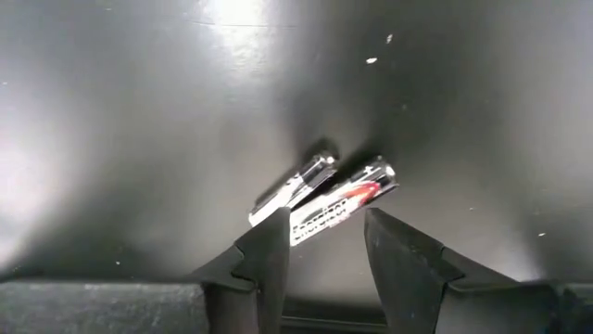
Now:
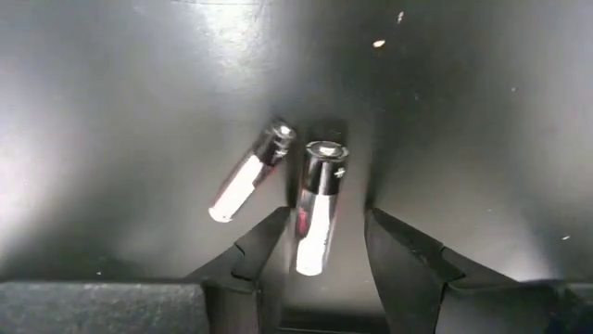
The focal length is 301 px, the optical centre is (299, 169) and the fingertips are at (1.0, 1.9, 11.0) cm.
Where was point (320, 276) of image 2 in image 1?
[321, 269]
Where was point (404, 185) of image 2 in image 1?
[398, 186]
